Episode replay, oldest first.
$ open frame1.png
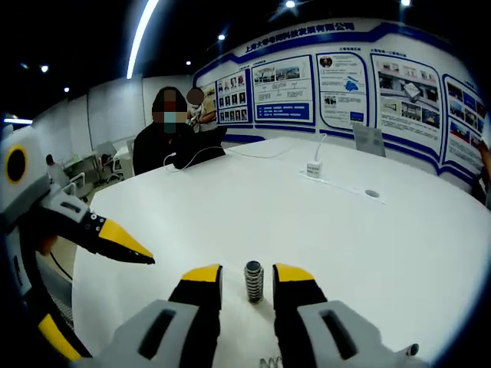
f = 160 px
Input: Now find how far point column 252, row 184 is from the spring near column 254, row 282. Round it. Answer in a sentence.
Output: It's about 29 centimeters.
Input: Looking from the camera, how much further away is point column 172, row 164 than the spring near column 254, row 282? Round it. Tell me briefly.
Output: Estimated 53 centimeters.
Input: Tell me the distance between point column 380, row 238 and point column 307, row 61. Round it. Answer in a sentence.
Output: I'd say 241 centimeters.
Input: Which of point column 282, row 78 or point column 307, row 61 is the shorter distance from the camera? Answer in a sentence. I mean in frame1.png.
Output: I'd say point column 307, row 61.
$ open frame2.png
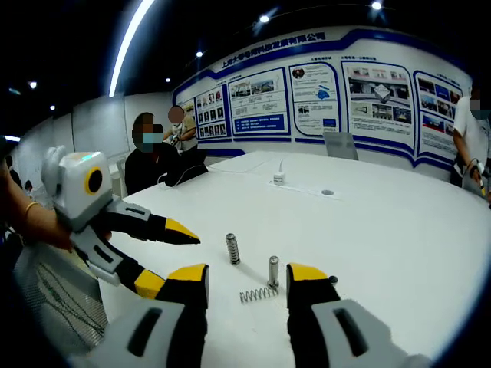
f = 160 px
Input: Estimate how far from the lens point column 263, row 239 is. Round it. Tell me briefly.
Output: 30 centimeters, roughly.
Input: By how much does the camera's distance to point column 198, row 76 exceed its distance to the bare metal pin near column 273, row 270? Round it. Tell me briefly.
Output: Around 279 centimeters deeper.
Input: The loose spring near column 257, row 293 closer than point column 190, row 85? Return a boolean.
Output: true
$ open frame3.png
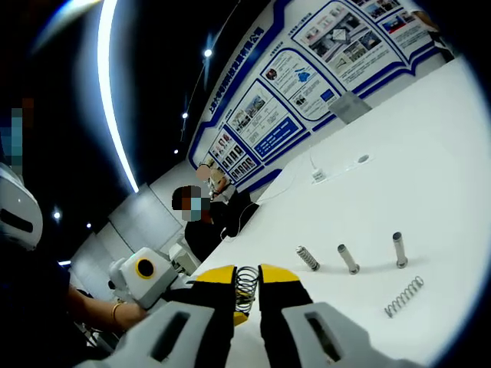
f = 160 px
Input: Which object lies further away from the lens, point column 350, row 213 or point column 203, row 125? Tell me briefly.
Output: Point column 203, row 125, I'd say.
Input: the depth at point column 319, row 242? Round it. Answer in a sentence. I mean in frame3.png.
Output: The camera is 29 centimeters from point column 319, row 242.
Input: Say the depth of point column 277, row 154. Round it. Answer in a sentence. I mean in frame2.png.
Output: The depth is 107 centimeters.
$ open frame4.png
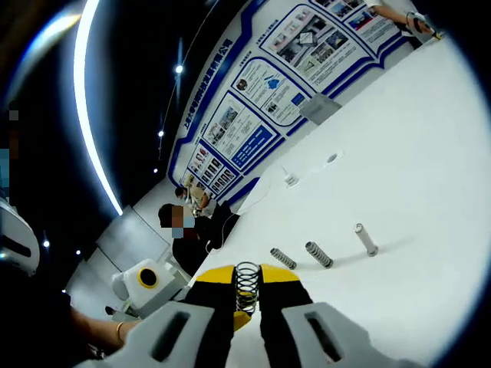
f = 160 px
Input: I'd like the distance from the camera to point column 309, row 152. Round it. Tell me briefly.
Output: Depth: 70 centimeters.
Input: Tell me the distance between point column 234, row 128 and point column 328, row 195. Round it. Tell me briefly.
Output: Roughly 251 centimeters.
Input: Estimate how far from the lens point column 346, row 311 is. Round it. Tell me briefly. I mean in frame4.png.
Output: Looks like 12 centimeters.
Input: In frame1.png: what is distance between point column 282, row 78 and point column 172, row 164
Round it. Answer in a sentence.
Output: I'd say 227 centimeters.
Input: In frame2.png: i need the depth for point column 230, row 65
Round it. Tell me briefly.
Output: Roughly 235 centimeters from the viewpoint.
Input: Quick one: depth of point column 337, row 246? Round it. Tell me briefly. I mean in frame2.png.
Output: Roughly 25 centimeters.
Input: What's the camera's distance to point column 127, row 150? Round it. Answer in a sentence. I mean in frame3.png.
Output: The depth is 273 centimeters.
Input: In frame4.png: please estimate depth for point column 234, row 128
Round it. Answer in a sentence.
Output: Point column 234, row 128 sits about 258 centimeters away.
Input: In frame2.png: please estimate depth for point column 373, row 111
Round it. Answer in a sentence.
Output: I'd estimate 133 centimeters.
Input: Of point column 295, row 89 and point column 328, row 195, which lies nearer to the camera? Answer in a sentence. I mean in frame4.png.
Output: Point column 328, row 195 is nearer the lens.
